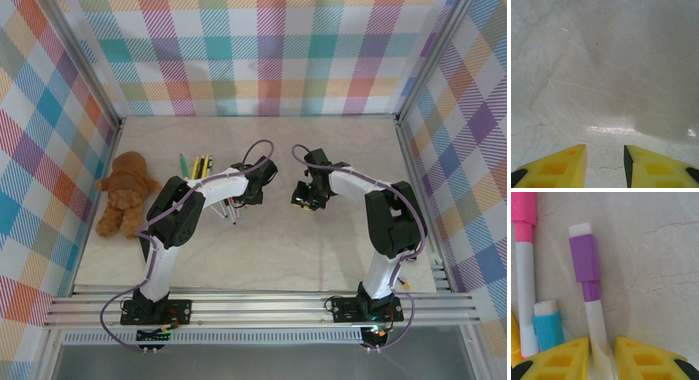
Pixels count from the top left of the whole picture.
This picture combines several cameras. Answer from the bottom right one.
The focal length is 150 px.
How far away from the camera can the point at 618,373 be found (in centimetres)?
8.4

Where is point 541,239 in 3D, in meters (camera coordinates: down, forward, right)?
(-0.028, 0.092, -0.039)

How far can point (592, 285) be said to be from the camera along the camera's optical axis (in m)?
0.082

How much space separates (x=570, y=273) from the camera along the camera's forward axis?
92 mm

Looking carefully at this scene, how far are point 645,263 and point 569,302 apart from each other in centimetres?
5.0

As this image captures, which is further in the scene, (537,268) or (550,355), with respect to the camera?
(537,268)

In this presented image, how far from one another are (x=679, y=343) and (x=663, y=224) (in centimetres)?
6.6

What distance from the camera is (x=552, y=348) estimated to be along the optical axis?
0.073 m

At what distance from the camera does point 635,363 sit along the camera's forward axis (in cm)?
6.1

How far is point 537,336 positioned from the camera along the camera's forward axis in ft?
0.293

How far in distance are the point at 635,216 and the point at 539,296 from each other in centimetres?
7.4

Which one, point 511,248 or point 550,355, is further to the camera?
point 511,248

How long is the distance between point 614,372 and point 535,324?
56 mm

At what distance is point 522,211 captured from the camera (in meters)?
0.081

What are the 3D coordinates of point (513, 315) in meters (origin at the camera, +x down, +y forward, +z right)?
(0.019, 0.099, -0.060)

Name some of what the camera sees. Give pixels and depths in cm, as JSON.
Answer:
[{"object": "pink cap", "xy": [521, 207], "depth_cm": 8.0}, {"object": "purple cap", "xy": [585, 258], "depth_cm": 7.9}, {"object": "blue cap", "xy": [548, 329], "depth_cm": 8.6}]

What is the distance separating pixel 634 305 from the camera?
89 millimetres
